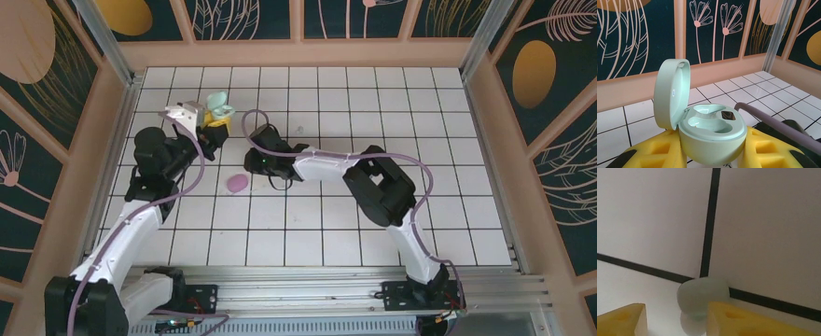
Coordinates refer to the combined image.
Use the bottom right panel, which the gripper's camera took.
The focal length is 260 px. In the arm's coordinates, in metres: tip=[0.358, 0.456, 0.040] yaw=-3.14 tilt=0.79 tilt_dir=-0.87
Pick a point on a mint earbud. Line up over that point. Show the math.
Mint earbud: at (701, 294)
Where the gripper would land: (694, 308)
Offset right in the image ≈ 0.003 m
Offset up in the image ≈ 0.005 m
Image right, in the arm's axes = (cos(yaw), sin(yaw)) = (cos(-3.14), sin(-3.14)) = (-1.000, -0.002)
Image up, in the arm's axes = (-sin(yaw), cos(yaw)) = (0.002, -1.000)
Move = offset right · image right + offset up · image up = 0.003 · (-1.000, -0.002) + 0.005 · (0.002, -1.000) = (-0.003, -0.005) m
Goal = tip + move = (0.358, 0.456) + (-0.003, -0.005) = (0.355, 0.451) m
Length of the move = √((-0.003)² + (-0.005)²) = 0.006 m
Lined up already (within 0.02 m)? 0.006 < 0.02, so yes
